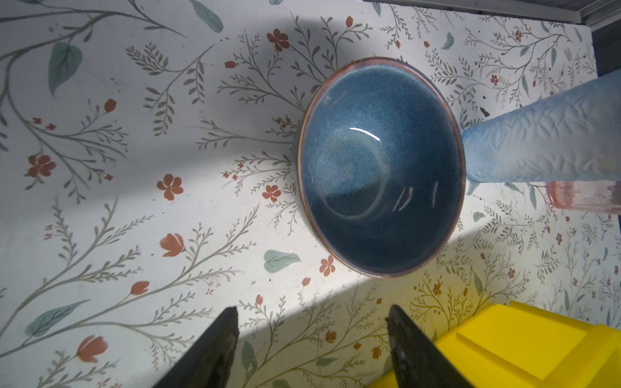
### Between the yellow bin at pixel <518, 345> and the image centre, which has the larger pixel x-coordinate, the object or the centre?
the object

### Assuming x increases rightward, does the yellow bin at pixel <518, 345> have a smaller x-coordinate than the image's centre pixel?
no

